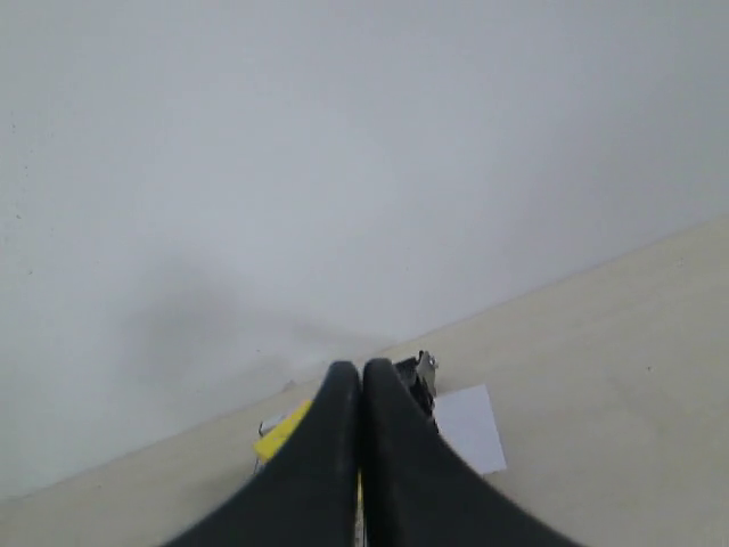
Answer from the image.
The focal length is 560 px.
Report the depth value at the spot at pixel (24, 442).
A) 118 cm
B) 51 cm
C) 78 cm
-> C)
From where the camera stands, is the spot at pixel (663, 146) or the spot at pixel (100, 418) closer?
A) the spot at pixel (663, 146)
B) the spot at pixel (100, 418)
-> A)
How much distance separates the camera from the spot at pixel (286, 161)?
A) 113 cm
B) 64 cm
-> B)
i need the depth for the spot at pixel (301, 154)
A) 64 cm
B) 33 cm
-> A)
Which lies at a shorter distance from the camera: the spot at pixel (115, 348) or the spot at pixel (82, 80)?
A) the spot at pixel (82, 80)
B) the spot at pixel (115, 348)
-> A)
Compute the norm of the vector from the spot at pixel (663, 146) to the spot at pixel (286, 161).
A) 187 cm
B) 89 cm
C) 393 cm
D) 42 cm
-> D)
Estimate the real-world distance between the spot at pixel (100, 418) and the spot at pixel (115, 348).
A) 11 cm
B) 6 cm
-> A)
